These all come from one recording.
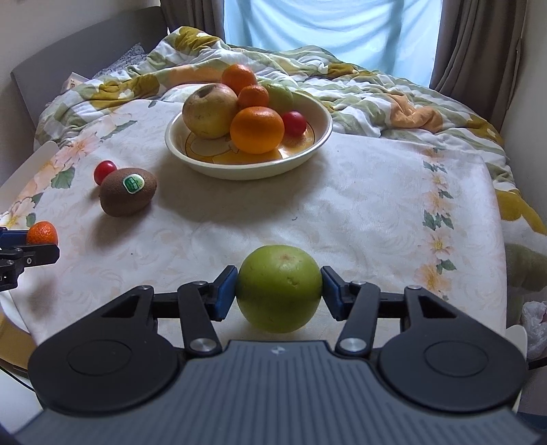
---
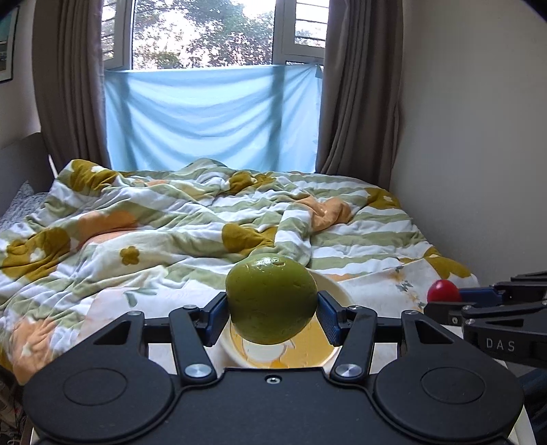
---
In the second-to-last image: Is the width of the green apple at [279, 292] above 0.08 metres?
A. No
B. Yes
A.
